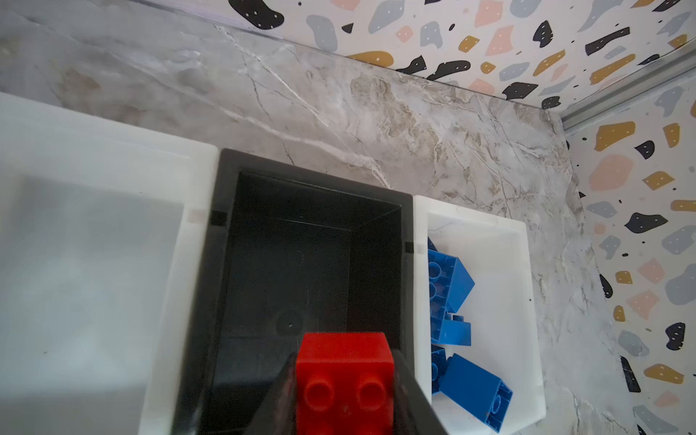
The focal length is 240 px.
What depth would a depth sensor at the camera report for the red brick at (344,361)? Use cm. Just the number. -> 7.5
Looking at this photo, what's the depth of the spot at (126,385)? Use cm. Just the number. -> 14.9
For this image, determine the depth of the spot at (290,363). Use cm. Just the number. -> 8.7
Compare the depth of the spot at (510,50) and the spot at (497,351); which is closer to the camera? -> spot at (497,351)
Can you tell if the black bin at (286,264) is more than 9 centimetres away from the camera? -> yep
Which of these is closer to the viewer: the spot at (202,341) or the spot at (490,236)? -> spot at (202,341)
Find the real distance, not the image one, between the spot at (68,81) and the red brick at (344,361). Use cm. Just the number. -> 24.7
